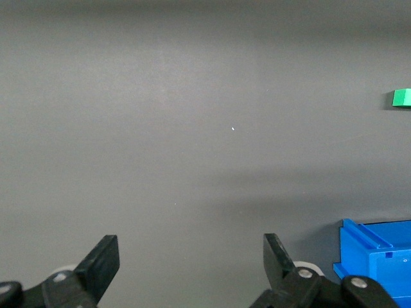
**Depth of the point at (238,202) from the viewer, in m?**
Looks like 0.600 meters.

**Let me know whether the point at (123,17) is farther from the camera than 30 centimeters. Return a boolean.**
True

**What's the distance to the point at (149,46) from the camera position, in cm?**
The depth is 54.3 centimeters.

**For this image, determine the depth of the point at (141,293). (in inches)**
Roughly 25.5 inches.

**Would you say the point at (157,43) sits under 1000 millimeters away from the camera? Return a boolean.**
True

